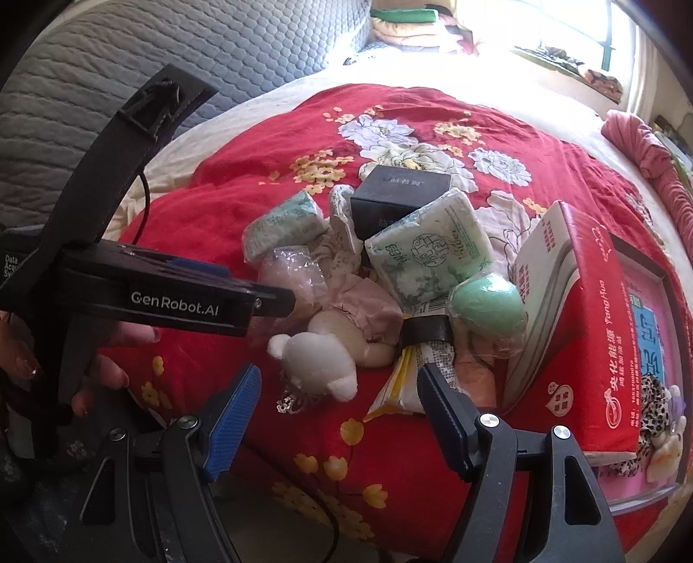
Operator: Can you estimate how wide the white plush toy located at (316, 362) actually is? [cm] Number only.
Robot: 4.4
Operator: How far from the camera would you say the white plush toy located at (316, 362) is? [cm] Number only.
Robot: 15.1
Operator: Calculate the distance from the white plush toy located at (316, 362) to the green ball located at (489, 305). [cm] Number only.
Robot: 10.8
